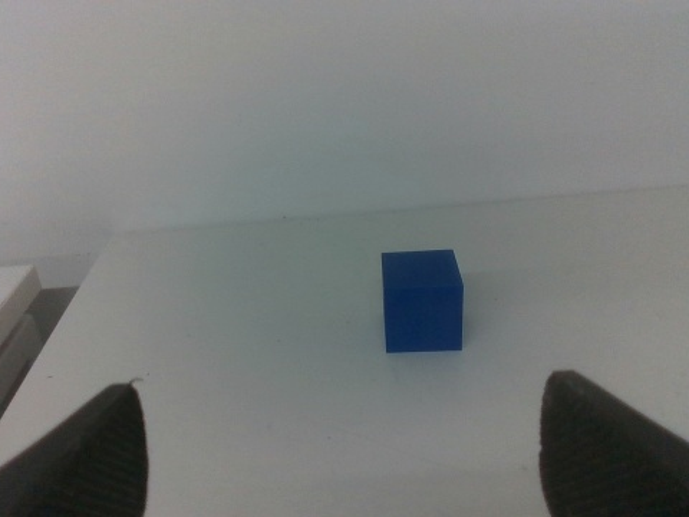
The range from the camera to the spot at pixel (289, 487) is 0.338 metres.
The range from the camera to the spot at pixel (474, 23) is 0.562 metres.
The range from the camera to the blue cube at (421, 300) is 0.406 metres.
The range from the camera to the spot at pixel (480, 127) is 0.605 metres.
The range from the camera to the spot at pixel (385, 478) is 0.338 metres.
